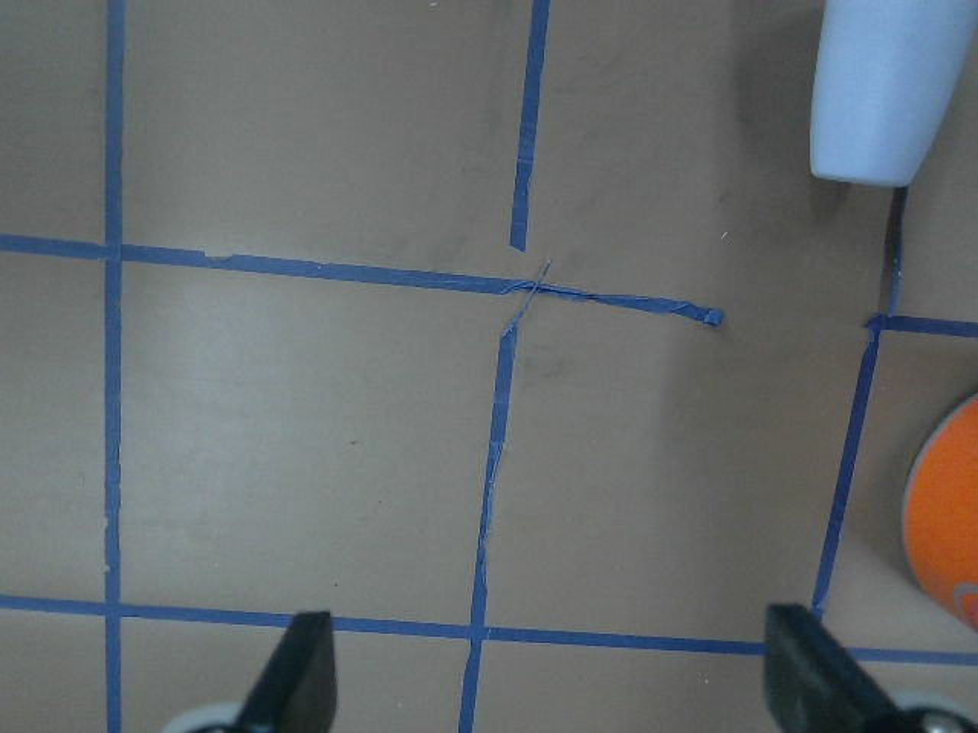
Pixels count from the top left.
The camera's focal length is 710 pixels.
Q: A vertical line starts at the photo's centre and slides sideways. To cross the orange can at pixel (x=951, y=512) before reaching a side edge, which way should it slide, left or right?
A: right
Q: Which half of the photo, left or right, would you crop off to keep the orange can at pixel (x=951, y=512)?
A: left
